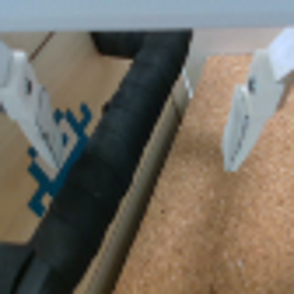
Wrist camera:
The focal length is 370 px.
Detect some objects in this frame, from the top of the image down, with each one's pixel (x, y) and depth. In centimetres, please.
wooden board: [19, 40]; 23.2 cm
wooden board: [71, 68]; 27.1 cm
cork board: [204, 229]; 32.2 cm
black foam tube: [68, 239]; 16.4 cm

